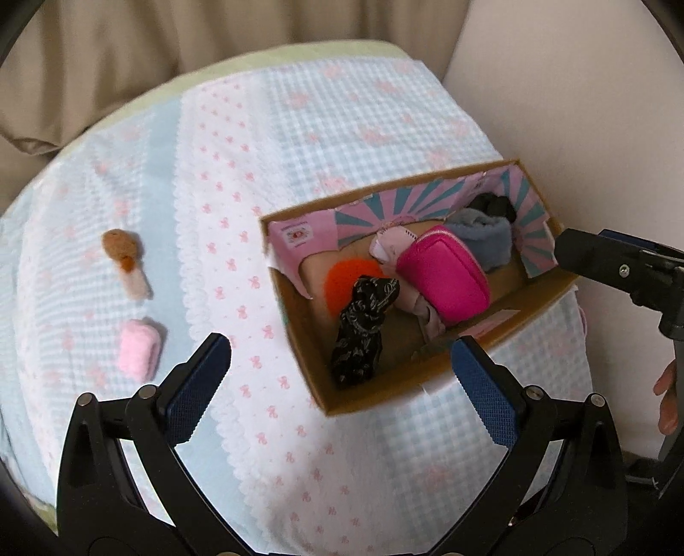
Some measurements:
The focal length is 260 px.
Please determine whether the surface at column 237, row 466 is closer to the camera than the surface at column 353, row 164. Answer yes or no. yes
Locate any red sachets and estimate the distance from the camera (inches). red sachets not visible
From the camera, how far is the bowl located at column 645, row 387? not in the image
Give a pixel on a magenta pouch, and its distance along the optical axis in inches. column 445, row 274, 10 inches
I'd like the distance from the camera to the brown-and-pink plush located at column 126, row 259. 11 inches
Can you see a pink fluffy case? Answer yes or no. yes
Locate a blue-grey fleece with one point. column 487, row 240
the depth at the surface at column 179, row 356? 11 inches
